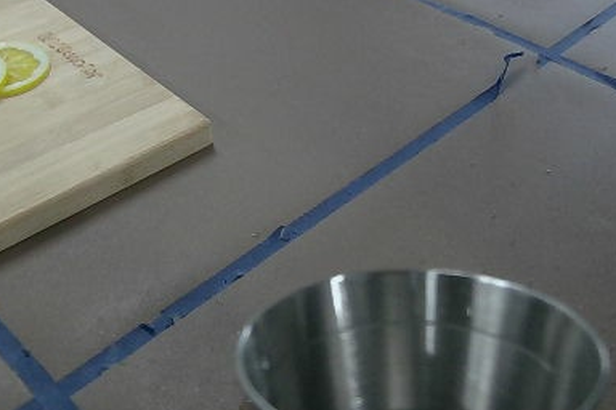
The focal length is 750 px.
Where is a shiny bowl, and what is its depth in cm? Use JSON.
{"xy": [422, 391], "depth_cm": 16.0}
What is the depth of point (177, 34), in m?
0.544
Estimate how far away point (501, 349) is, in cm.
15.4
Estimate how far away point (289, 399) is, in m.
0.141
